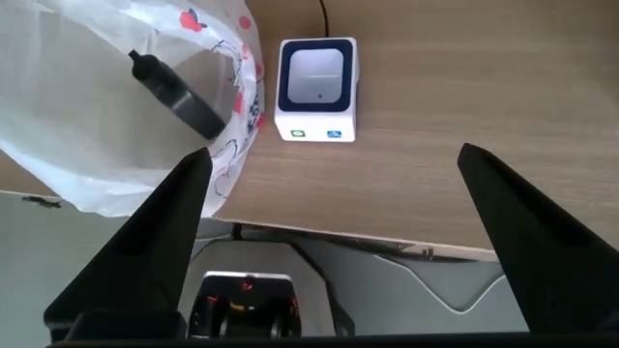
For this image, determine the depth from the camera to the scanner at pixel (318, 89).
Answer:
36.7 centimetres
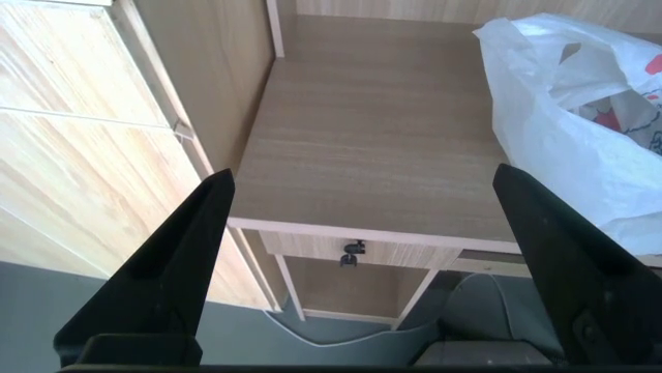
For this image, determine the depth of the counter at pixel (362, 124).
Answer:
52.0 centimetres
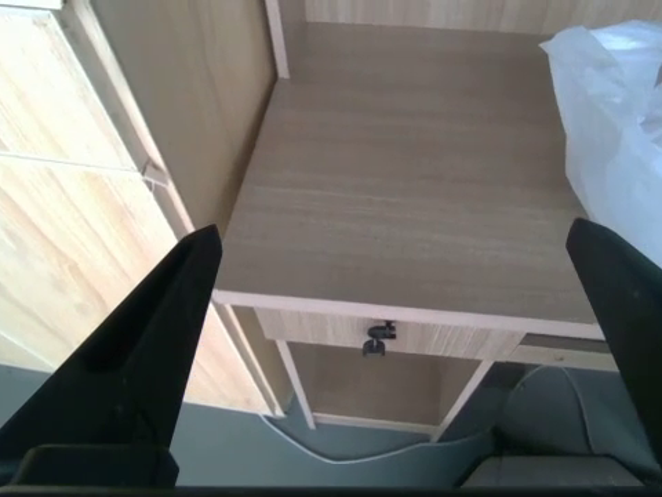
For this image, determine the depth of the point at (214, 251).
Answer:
13.1 centimetres
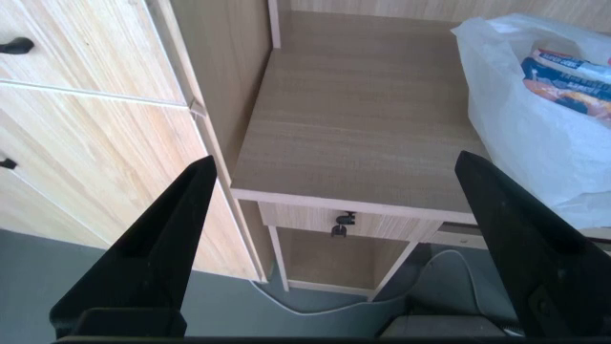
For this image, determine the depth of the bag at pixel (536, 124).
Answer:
33.5 centimetres
